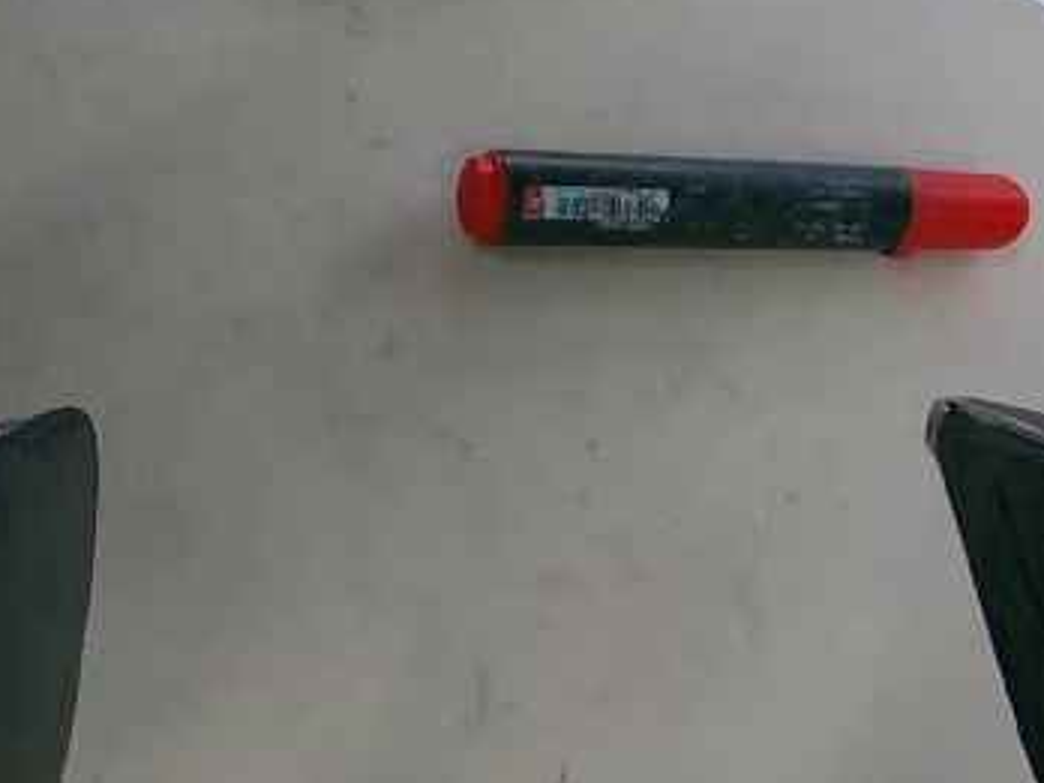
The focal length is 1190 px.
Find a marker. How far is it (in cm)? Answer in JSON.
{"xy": [736, 202], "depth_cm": 20.5}
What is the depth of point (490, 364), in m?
0.190
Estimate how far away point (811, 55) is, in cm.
23.2
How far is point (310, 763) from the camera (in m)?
0.157
